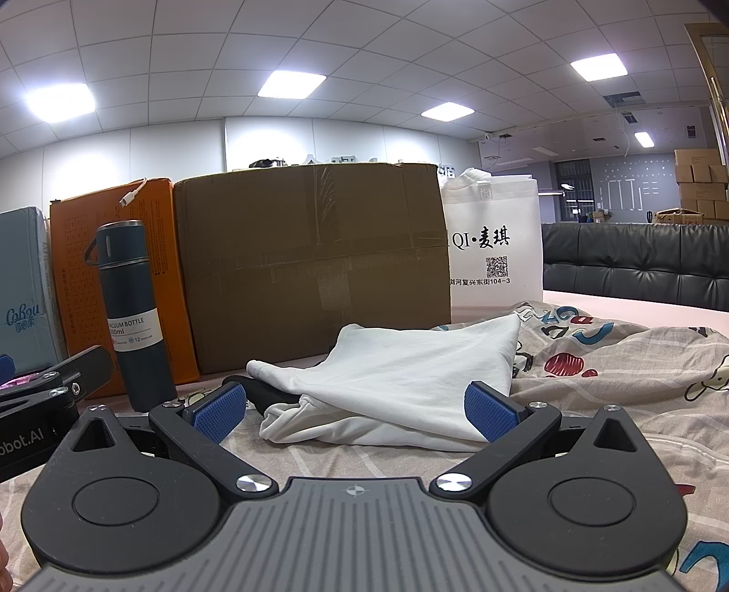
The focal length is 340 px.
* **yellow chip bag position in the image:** not in frame
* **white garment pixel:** (401, 382)
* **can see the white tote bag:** 1
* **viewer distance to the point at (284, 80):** 2.849 m
